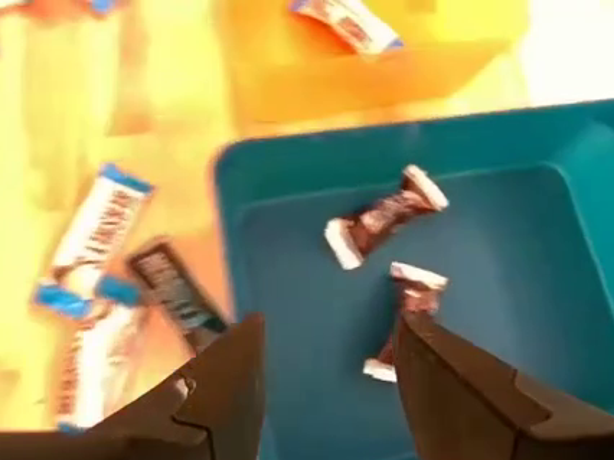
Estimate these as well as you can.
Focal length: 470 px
the teal tray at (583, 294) lateral side relative to the gripper: Right.
the teal tray offset from the gripper tips along pointing direction: 18.2 centimetres.
